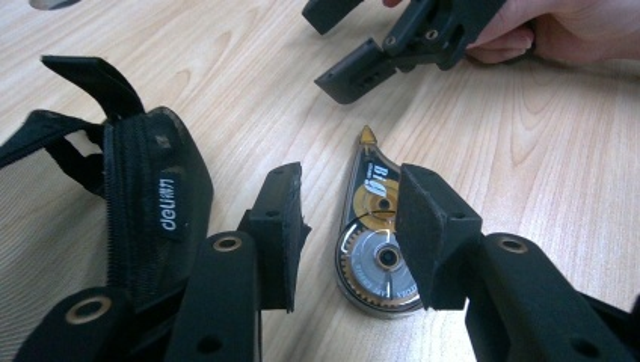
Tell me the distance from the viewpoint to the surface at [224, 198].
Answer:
~17.9 centimeters
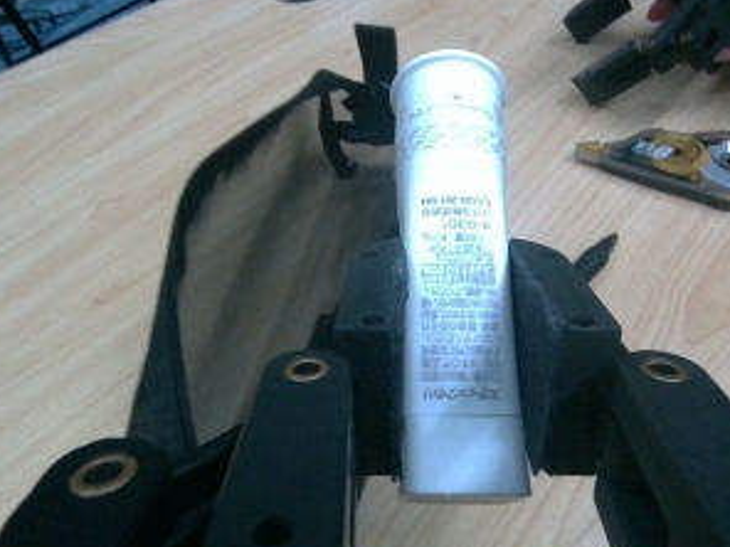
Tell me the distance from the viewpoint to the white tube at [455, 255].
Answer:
~10.2 centimeters
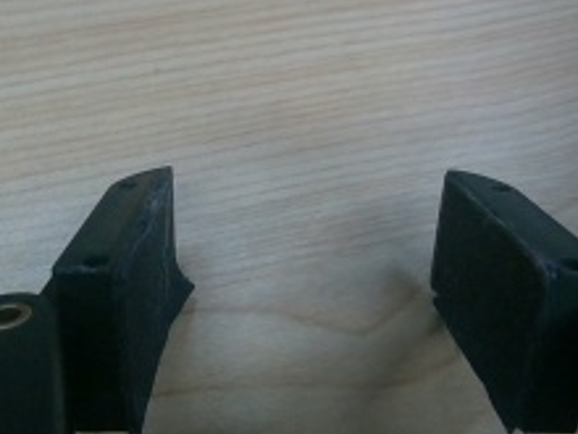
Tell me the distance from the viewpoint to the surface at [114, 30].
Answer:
~13.7 centimeters
